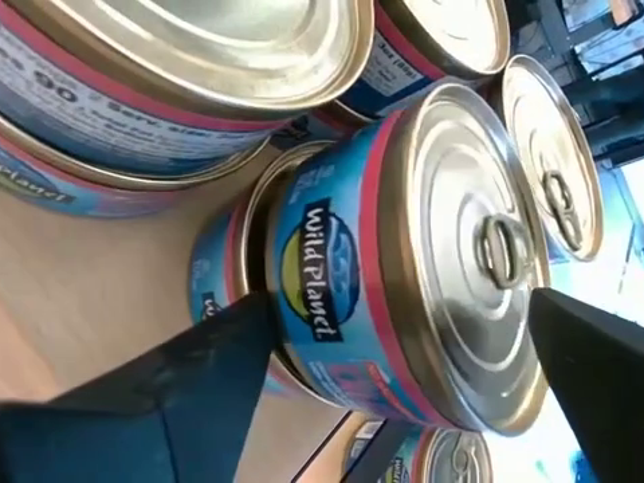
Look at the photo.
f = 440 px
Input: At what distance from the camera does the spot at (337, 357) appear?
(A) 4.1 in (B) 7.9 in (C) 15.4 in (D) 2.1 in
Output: (A) 4.1 in
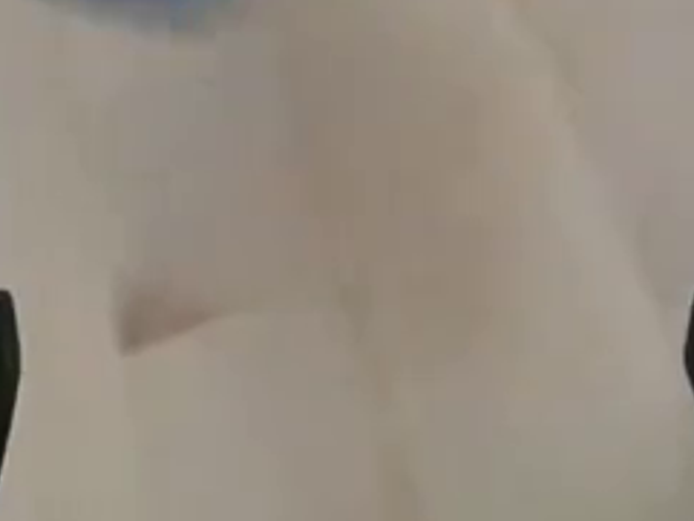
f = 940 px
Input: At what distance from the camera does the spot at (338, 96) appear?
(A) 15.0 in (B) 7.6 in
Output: (B) 7.6 in
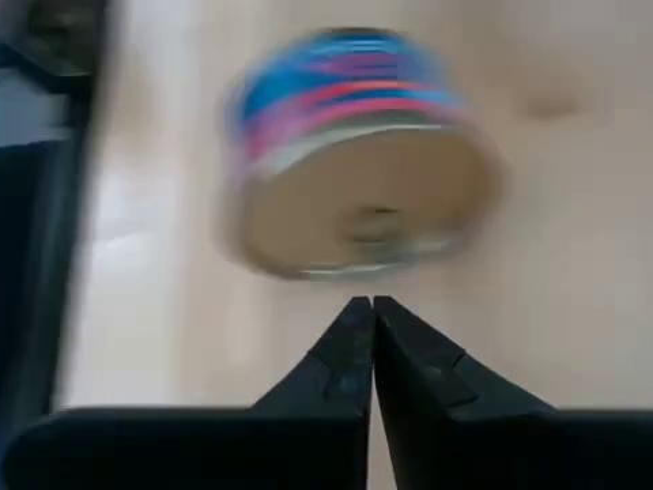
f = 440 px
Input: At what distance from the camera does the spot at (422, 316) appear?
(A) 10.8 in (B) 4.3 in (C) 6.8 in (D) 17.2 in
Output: (C) 6.8 in
